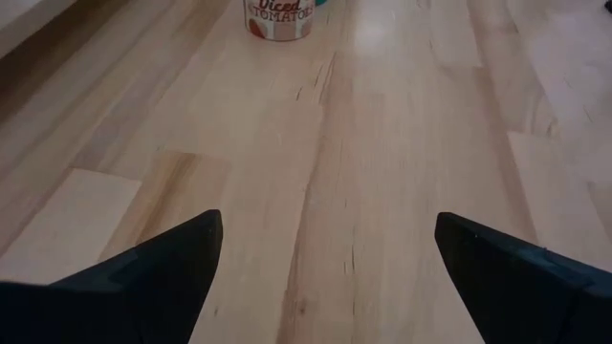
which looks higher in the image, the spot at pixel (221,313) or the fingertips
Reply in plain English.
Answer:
The fingertips are higher in the image.
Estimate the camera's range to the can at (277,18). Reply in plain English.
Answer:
I'd estimate 257 millimeters.
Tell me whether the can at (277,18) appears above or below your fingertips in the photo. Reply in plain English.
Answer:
In the photo, the can at (277,18) is above the fingertips.
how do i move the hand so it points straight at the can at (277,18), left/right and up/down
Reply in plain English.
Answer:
Shift it 36 millimeters left and 91 millimeters up.
